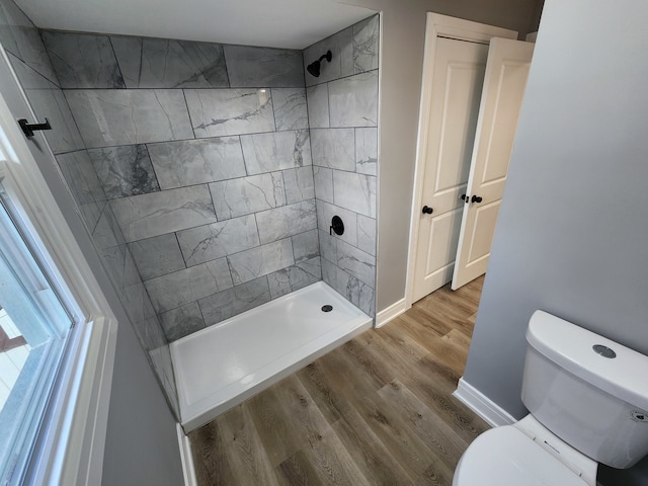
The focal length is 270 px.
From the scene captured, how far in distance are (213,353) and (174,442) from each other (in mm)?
709

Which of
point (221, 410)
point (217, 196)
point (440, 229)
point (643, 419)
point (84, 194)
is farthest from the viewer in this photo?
point (440, 229)

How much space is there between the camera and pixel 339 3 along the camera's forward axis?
1.17 metres

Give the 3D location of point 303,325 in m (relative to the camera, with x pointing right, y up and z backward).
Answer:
(-0.16, -0.64, -2.12)

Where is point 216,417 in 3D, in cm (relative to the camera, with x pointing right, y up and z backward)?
(-61, -98, -153)

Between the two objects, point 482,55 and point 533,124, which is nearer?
point 533,124

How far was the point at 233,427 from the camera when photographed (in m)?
1.47

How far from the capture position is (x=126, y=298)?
1.14 metres

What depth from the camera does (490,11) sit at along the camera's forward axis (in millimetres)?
1687

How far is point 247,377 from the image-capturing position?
1.67m

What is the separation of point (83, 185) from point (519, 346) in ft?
6.39

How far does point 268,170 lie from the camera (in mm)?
1968

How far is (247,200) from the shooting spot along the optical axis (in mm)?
1954

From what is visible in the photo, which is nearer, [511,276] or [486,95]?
[511,276]

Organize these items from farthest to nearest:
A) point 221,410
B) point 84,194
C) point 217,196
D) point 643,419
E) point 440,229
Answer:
point 440,229, point 217,196, point 221,410, point 84,194, point 643,419

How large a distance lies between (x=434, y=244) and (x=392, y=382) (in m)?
1.10

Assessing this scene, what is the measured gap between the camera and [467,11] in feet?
5.15

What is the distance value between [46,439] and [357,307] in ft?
6.15

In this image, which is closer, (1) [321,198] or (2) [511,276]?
(2) [511,276]

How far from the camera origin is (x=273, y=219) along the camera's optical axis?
6.95 feet

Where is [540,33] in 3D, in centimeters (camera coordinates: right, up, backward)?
(68, 66, -85)

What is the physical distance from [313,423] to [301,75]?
2187 millimetres

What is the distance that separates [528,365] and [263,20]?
1.88 metres
